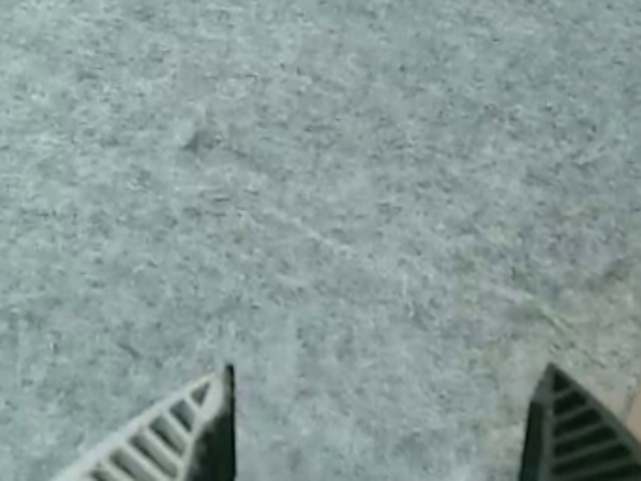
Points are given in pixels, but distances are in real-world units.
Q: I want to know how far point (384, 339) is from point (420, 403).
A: 1 inch.
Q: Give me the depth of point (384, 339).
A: 10 inches.
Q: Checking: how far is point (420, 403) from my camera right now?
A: 10 inches.
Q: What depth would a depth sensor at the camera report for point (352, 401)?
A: 10 inches.
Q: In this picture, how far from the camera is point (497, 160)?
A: 13 inches.
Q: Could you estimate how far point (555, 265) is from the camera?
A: 11 inches.
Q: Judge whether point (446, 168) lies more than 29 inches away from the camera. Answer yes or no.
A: No.
